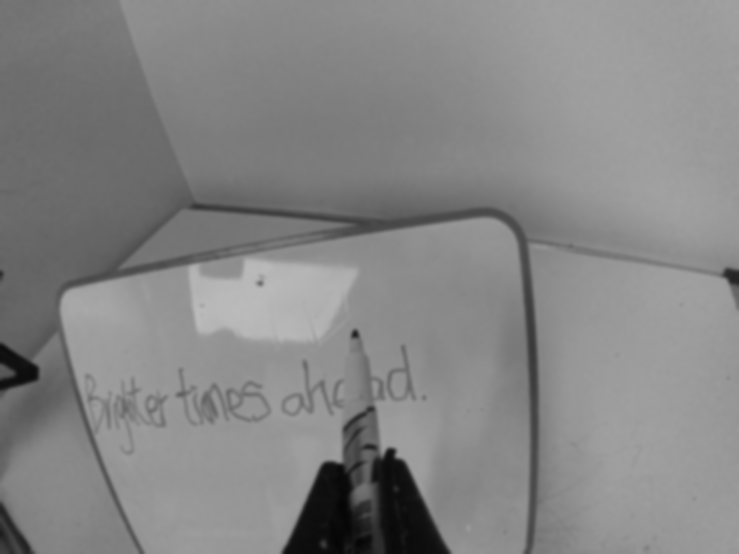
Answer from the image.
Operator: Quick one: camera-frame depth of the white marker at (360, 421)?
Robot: 10.0cm
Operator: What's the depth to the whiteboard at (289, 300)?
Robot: 23.2cm
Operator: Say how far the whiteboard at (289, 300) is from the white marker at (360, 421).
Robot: 14.0cm
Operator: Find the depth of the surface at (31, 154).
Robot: 53.7cm
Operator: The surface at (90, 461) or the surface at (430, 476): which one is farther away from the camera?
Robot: the surface at (90, 461)
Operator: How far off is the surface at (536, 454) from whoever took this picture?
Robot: 23.0cm
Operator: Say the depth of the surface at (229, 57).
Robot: 61.5cm
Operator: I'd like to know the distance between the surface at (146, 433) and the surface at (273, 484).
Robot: 10.5cm
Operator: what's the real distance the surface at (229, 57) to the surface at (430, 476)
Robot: 71.1cm
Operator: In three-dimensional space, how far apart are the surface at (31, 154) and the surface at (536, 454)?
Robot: 86.4cm
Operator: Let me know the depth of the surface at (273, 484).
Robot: 25.0cm
